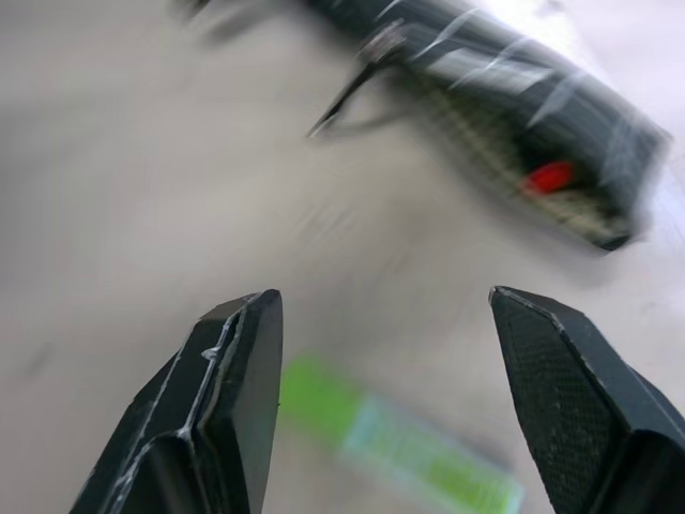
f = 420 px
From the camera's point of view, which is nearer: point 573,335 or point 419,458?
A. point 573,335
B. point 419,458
A
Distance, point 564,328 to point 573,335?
2mm
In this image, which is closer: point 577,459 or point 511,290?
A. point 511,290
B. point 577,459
B
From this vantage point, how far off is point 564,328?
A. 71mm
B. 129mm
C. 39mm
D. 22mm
A
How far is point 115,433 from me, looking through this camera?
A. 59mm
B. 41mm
A
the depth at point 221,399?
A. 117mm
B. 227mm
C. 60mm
C
